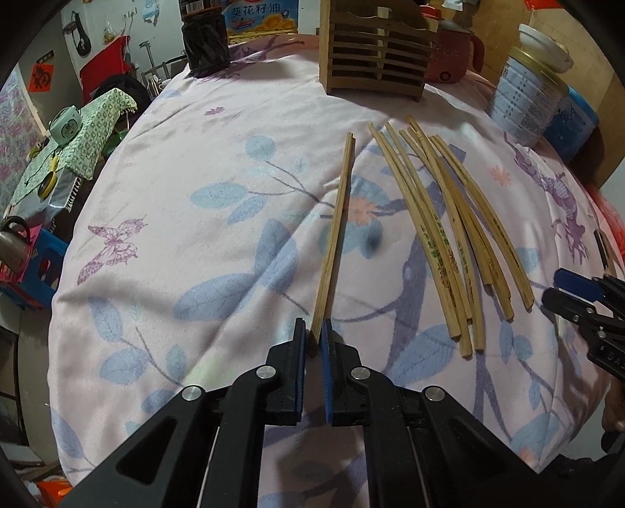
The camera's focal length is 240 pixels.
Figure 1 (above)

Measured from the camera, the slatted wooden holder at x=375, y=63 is 215 mm away.
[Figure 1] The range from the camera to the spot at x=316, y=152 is 195 mm.
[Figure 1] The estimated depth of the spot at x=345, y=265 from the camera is 148 mm.
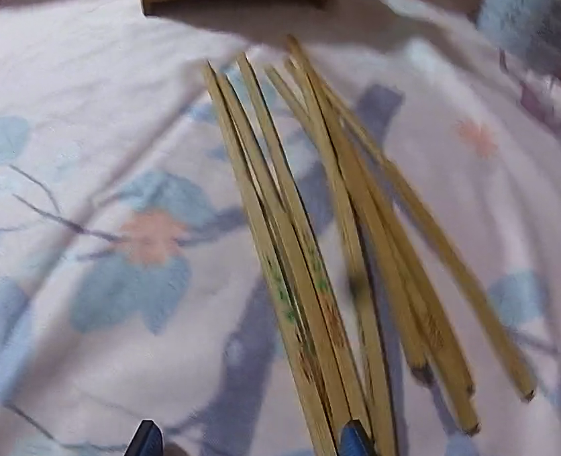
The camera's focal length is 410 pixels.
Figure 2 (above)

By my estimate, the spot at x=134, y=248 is 153 mm from the camera.
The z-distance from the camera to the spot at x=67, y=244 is 150 mm.
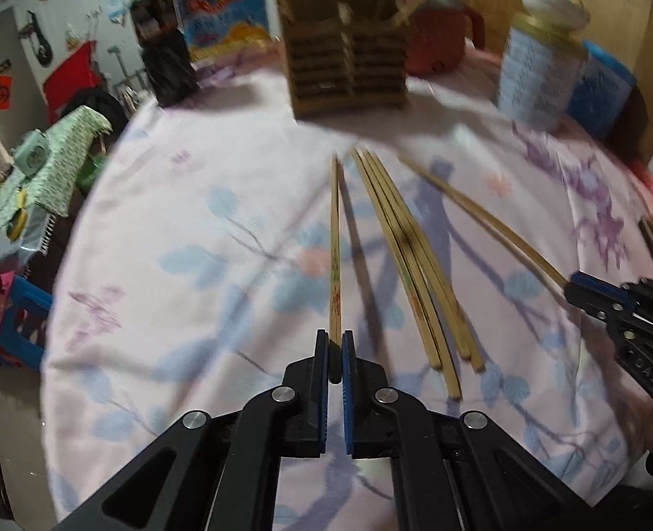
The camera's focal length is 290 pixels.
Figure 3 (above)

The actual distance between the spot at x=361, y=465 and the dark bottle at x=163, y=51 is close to 550 mm.
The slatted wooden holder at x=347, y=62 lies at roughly 258 mm from the camera.
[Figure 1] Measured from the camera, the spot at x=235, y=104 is 238 mm away.
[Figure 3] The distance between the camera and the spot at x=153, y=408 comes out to 151 mm.
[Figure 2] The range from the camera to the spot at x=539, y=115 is 286 mm.
